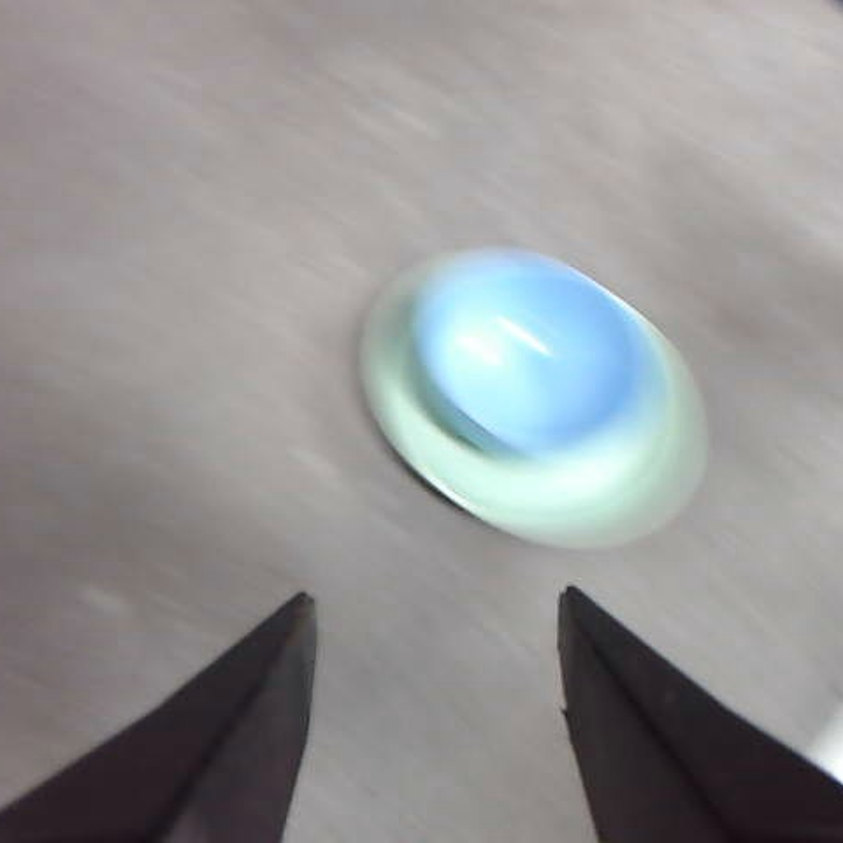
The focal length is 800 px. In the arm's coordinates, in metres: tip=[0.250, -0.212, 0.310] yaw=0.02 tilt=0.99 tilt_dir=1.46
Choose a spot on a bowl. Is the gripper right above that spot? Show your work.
Bowl: pixel (531, 360)
Where the gripper would land: below the picture
Offset right in the picture: about 0.112 m
Offset up in the picture: about 0.283 m
Picture right, in the arm's axes = (cos(yaw), sin(yaw)) = (cos(0.02), sin(0.02)) = (1.000, 0.020)
Picture up, in the arm's axes = (-sin(yaw), cos(yaw)) = (-0.020, 1.000)
Move = offset right * picture right + offset up * picture up = 0.112 * (1.000, 0.020) + 0.283 * (-0.020, 1.000) = (0.106, 0.285) m
Target = tip + move = (0.250, -0.212) + (0.106, 0.285) = (0.356, 0.073) m
Length of the move = sqrt(0.106^2 + 0.285^2) = 0.304 m
Lined up (within 0.02 m)? 0.304 >= 0.02, so no
